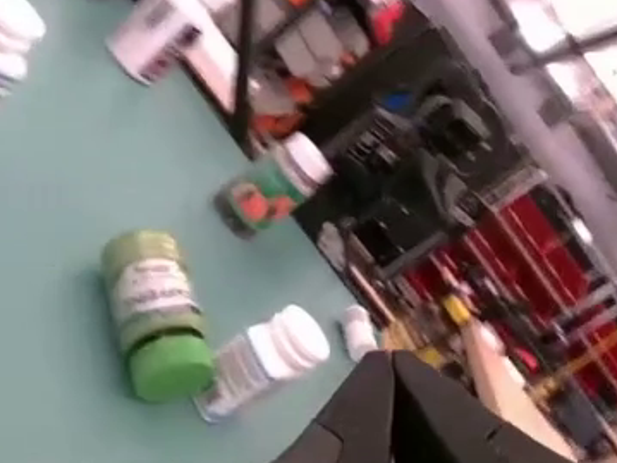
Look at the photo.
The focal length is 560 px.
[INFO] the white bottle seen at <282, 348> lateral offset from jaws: left: 0.040 metres
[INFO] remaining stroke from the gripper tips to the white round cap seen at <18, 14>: 0.211 metres
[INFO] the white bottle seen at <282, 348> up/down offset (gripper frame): down: 0.103 metres
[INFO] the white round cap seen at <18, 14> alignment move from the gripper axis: left: 0.169 metres and up: 0.082 metres
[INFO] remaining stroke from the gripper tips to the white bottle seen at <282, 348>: 0.205 metres
